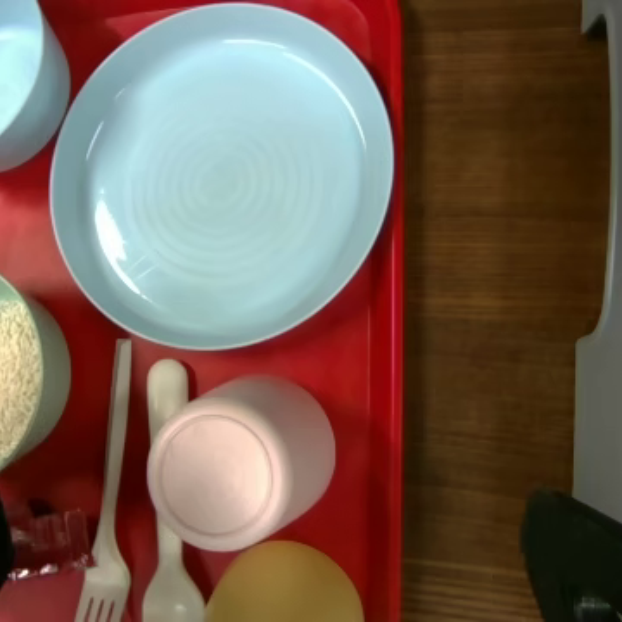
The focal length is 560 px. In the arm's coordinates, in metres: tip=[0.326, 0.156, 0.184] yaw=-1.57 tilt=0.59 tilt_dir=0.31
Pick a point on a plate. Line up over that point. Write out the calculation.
Plate: pixel (222, 175)
Where the gripper would land: (341, 428)
Error right in the picture ≈ -0.064 m
Error up in the picture ≈ 0.136 m
Picture right, in the arm's axes = (cos(yaw), sin(yaw)) = (cos(-1.57), sin(-1.57)) = (0.001, -1.000)
Picture up, in the arm's axes = (-sin(yaw), cos(yaw)) = (1.000, 0.001)
Move = error right × picture right + error up × picture up = -0.064 × (0.001, -1.000) + 0.136 × (1.000, 0.001) = (0.136, 0.064) m
Target = tip + move = (0.326, 0.156) + (0.136, 0.064) = (0.462, 0.220) m
Distance to move = √(0.136² + 0.064²) = 0.150 m
Lined up before moving (within 0.02 m)? 0.150 ≥ 0.02, so no
